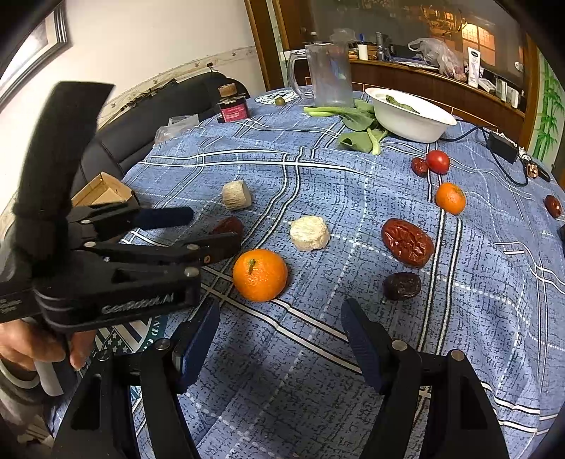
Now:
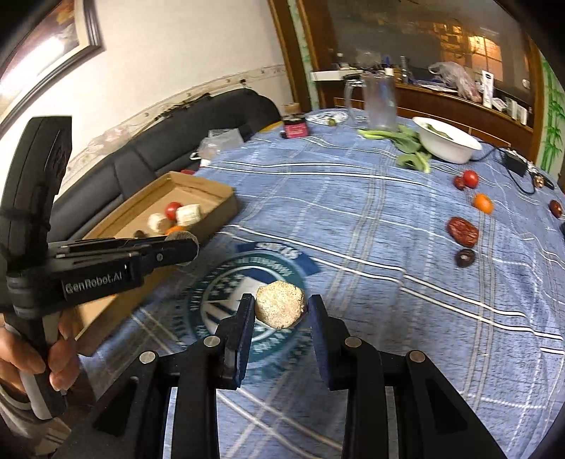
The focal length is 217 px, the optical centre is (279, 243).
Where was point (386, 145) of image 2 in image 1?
[332, 123]
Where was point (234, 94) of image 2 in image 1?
[201, 79]
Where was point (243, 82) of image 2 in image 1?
[210, 65]
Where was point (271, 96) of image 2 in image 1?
[241, 79]
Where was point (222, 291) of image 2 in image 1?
hidden
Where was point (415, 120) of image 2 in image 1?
[369, 91]
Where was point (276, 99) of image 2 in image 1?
[247, 81]
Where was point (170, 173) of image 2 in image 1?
[101, 174]
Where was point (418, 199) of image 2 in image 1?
[345, 191]
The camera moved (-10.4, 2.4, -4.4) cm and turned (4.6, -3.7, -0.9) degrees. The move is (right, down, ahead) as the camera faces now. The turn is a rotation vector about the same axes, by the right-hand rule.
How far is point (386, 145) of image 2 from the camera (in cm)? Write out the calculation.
In image 1: (332, 123)
Lens distortion: too large to triangulate
Depth: about 36.5 cm
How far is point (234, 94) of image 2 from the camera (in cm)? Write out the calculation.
In image 1: (201, 79)
Lens distortion: too large to triangulate
Depth: about 107.8 cm
